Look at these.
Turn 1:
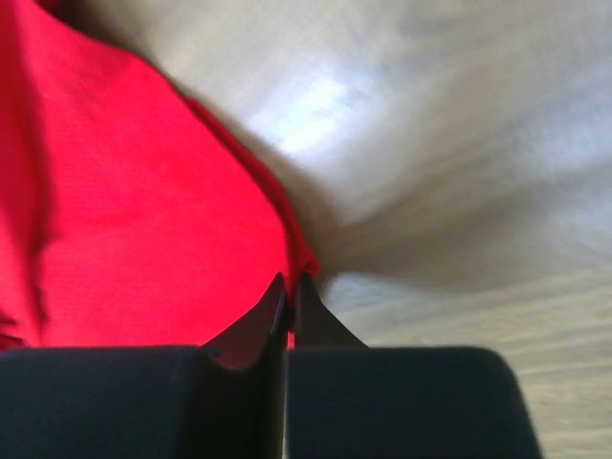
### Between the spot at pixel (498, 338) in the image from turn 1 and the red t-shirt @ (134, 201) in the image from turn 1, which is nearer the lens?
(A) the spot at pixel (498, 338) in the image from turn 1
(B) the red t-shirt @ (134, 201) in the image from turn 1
A

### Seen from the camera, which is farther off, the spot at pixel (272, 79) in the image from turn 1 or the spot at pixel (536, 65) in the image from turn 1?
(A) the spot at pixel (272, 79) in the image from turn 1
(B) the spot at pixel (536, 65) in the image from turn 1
A

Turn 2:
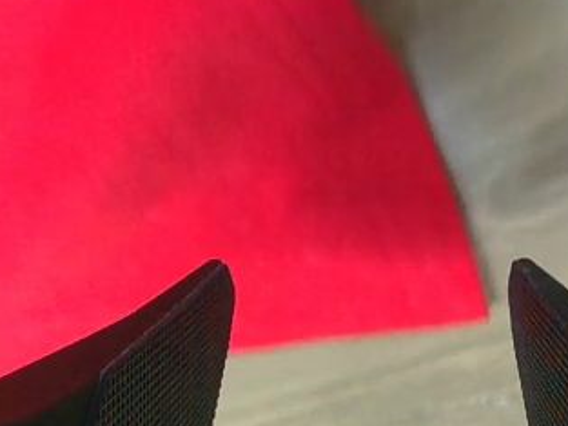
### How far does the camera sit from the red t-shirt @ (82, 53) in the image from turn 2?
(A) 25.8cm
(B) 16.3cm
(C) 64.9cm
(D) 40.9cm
B

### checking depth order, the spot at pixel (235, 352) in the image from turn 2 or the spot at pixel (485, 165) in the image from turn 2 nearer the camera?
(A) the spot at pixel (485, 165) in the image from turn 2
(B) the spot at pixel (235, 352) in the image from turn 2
A

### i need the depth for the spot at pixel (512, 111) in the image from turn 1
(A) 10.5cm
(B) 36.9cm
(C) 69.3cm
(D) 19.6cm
A

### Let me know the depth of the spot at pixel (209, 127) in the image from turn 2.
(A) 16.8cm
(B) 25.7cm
A

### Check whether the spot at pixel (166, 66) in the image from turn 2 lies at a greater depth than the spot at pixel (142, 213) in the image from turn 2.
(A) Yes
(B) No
B

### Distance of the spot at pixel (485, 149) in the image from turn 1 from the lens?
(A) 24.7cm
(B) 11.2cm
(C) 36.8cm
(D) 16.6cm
B

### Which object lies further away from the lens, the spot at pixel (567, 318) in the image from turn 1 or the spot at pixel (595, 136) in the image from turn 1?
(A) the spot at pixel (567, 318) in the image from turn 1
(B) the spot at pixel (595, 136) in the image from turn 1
A

